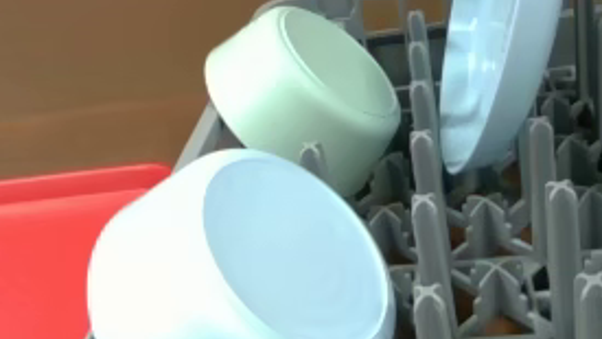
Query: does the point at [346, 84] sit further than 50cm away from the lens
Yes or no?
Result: No.
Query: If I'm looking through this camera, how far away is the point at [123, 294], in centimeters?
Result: 23.8cm or so.
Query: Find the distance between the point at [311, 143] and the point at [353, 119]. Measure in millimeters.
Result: Just about 40mm.
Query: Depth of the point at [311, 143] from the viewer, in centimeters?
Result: It's roughly 33.6cm from the lens.
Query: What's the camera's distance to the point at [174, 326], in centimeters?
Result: I'd say 22.8cm.
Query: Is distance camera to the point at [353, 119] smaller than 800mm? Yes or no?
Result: Yes.
